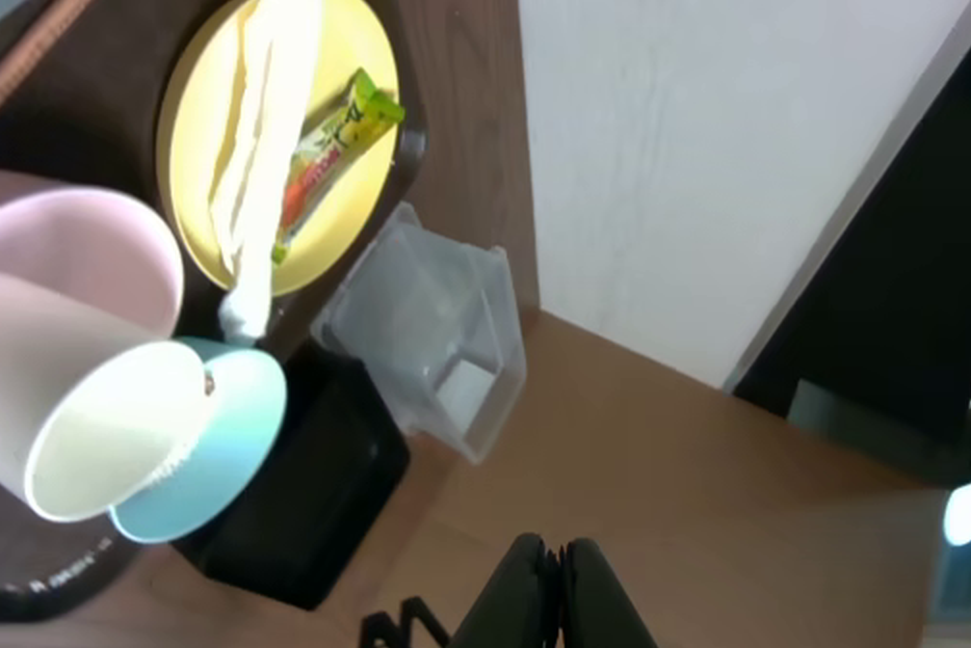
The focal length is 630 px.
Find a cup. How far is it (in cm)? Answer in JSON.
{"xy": [72, 402], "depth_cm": 21.0}
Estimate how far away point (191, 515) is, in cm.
37.6
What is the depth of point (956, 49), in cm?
45.0
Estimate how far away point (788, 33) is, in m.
0.495
